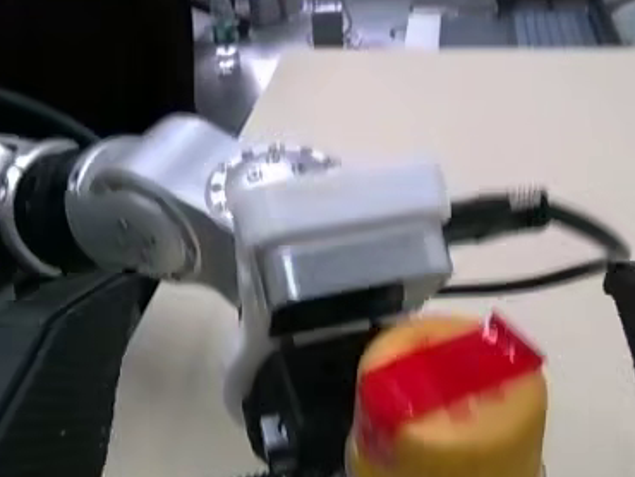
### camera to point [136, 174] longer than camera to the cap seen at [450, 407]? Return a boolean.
True

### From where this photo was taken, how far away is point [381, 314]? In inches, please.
Around 6.3 inches

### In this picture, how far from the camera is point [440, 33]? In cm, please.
Around 101.5 centimetres

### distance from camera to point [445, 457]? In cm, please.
Around 9.3 centimetres

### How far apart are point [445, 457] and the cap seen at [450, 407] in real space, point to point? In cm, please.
Around 0.7 centimetres

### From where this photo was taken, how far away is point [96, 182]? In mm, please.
Around 261 millimetres

